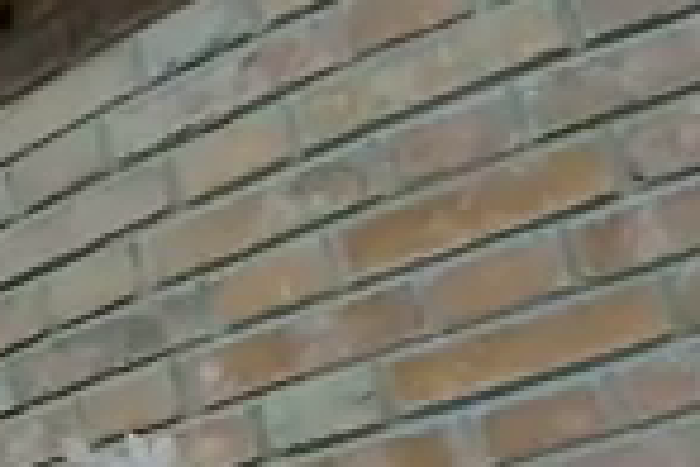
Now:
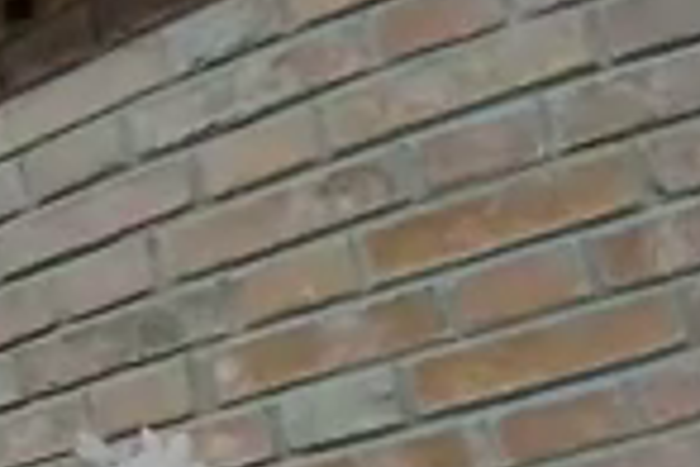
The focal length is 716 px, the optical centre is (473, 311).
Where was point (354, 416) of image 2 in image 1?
[336, 417]
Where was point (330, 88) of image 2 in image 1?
[300, 85]
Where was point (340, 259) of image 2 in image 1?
[315, 258]
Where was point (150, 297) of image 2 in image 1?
[134, 302]
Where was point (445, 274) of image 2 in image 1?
[421, 269]
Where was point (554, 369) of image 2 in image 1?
[535, 364]
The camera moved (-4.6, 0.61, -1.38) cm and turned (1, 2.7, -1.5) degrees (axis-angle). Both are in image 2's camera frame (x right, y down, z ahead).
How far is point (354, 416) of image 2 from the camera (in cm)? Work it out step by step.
Match in image 1: (336, 417)
Lens distortion: small
With the camera's turn undone = (336, 417) rotated by (-1, -2.7, 1.5) degrees = (297, 427)
Disparity in x = 297 - 354 = -57 px
Pixels from centre = 297 - 473 = -176 px
Depth = (focal length * move right - pixels from centre * move ahead) / disparity = (716 * (-4.6) - (-176) * (-1.38)) / (-57) = (-3293.6 - 242.88) / (-57) = -3536.48 / (-57) = 62.0 cm
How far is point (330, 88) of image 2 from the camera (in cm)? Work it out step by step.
Match in image 1: (300, 85)
Lens distortion: too large to triangulate
Depth ~ 59.3 cm
